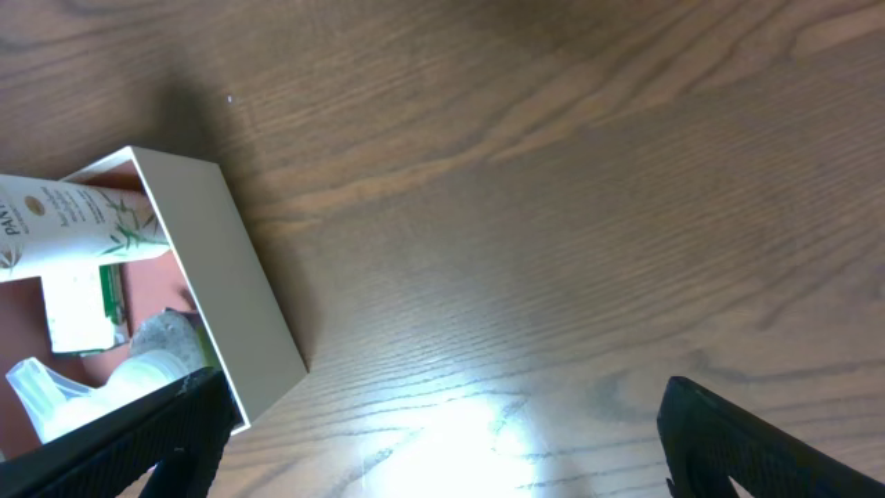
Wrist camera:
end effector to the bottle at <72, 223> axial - 16.3 centimeters
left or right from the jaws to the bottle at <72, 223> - left
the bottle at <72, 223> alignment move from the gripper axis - left by 21.0 centimeters and down by 2.2 centimeters
